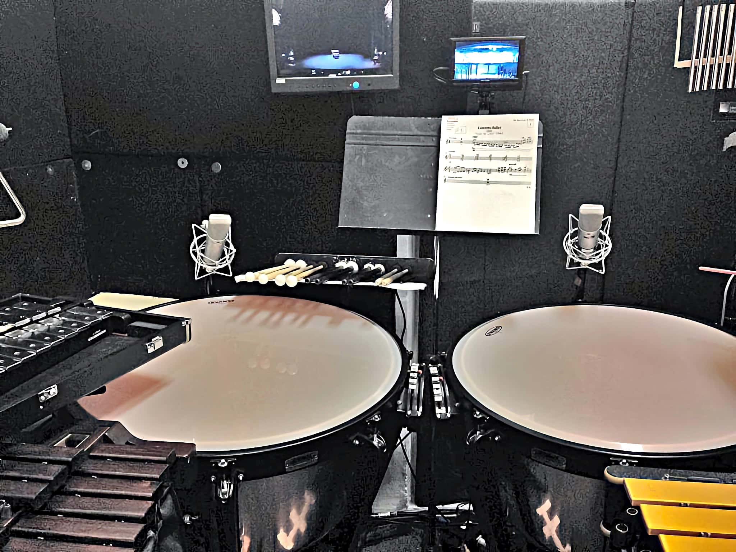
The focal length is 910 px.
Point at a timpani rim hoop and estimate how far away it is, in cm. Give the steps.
Position in the image: (325, 432)
Opposite edges: (142, 311), (394, 394)
Size in the image = √((394 - 142)² + (394 - 311)²) = 265 px
Actual size ≈ 53.6 cm
Depth = focal length × actual size / size in the image = 910 × 53.6 / 265 = 184.1 cm
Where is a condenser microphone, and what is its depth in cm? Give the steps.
Position in the image: (216, 238)
Opposite edges: (209, 265), (221, 215)
Size in the image = √((221 - 209)² + (265 - 215)²) = 51 px
Actual size ≈ 14.1 cm
Depth = focal length × actual size / size in the image = 910 × 14.1 / 51 = 251.6 cm
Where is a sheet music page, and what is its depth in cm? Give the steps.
Position in the image: (488, 174)
Opposite edges: (482, 231), (494, 115)
Size in the image = √((494 - 482)² + (231 - 115)²) = 117 px
Actual size ≈ 29.2 cm
Depth = focal length × actual size / size in the image = 910 × 29.2 / 117 = 227.1 cm
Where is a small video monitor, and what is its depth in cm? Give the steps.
Position in the image: (488, 62)
Opposite edges: (452, 61), (523, 62)
Size in the image = √((523 - 452)² + (62 - 61)²) = 71 px
Actual size ≈ 17.6 cm
Depth = focal length × actual size / size in the image = 910 × 17.6 / 71 = 225.6 cm
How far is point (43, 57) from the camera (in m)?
2.609
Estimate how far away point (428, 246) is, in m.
2.576
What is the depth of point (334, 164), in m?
2.582
